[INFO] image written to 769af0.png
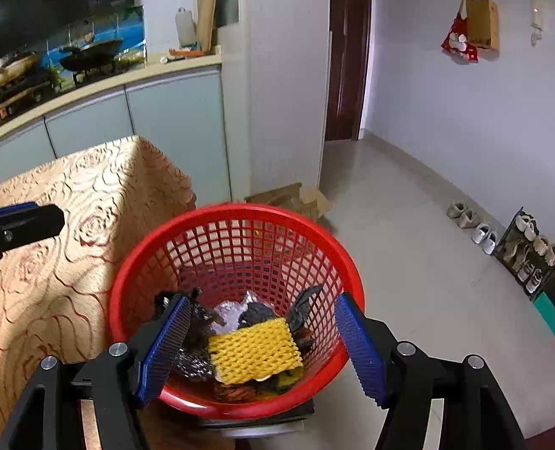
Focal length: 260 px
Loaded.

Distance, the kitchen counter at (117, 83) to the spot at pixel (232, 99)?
45.6 cm.
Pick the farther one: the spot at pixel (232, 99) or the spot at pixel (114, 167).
The spot at pixel (232, 99).
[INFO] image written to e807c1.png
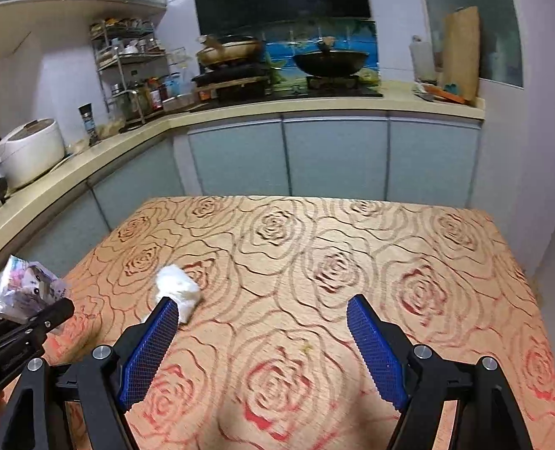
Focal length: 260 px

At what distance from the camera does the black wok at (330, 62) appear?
81.1 cm.
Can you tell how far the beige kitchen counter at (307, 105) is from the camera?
79.1 cm.
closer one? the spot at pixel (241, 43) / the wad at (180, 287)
The wad at (180, 287).
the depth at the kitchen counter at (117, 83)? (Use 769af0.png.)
72.8 cm.
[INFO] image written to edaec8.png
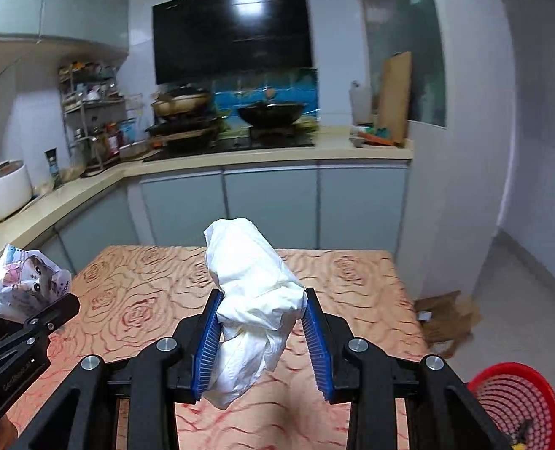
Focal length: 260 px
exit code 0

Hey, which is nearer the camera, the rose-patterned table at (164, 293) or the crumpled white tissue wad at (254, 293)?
The crumpled white tissue wad.
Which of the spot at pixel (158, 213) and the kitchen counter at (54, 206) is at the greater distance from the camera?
The spot at pixel (158, 213).
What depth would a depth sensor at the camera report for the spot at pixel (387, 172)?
95.7 cm.
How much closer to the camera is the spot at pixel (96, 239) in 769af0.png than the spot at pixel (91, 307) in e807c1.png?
3.9 cm.
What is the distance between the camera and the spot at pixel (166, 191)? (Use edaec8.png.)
98.6 cm.
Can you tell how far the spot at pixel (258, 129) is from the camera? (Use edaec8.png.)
115.8 cm.
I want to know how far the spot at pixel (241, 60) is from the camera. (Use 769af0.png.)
70.1 cm.
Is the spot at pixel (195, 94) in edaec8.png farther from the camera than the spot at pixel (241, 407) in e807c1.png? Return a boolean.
True
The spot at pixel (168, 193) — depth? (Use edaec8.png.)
99.0 cm.
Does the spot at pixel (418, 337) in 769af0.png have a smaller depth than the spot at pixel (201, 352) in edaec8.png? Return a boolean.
False
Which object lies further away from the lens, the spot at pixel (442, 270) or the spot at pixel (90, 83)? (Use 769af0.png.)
The spot at pixel (442, 270).
